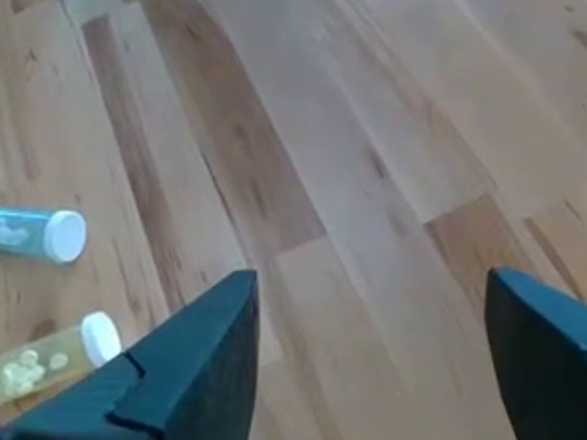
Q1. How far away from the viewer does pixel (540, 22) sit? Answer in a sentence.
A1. Pixel (540, 22) sits 37.0 cm from the camera.

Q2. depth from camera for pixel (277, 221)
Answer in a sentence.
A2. Pixel (277, 221) has a depth from the camera of 34.2 cm.

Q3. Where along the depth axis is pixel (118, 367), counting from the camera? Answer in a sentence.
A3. The camera is separated from pixel (118, 367) by 7.2 cm.

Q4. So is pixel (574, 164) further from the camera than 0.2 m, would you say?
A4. Yep

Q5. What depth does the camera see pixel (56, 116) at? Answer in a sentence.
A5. The camera is separated from pixel (56, 116) by 40.9 cm.

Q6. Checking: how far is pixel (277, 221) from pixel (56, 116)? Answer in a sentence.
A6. Measured point to point, pixel (277, 221) and pixel (56, 116) are 16.9 cm apart.

